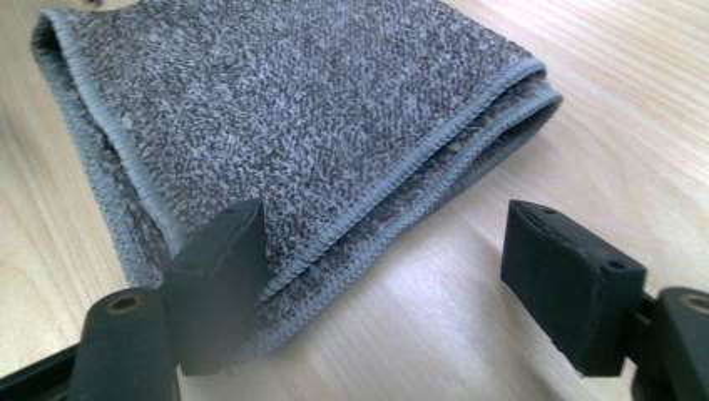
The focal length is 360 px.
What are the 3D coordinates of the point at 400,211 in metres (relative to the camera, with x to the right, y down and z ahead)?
(0.014, 0.003, 0.109)

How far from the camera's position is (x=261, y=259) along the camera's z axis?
0.085m

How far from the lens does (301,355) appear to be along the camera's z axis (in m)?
0.102

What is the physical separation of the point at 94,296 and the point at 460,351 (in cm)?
11.4

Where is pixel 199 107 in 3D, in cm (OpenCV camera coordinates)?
(-4.9, -2.9, 11.5)

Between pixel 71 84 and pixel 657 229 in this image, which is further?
pixel 71 84

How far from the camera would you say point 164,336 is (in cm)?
5.3

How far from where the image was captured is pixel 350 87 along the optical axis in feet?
0.359

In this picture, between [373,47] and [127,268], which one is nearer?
[127,268]

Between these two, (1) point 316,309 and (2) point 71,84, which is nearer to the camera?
(1) point 316,309

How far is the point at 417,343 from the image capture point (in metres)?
0.101

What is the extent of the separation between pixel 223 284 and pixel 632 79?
0.166 meters

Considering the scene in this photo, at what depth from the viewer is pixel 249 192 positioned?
9.6cm

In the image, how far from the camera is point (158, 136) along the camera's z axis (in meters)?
0.110

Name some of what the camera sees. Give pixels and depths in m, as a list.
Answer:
- stitched double hem (350, 233): 0.107 m

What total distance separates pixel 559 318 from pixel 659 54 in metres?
0.140

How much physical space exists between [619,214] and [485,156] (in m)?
0.045

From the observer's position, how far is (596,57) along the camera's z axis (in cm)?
15.0
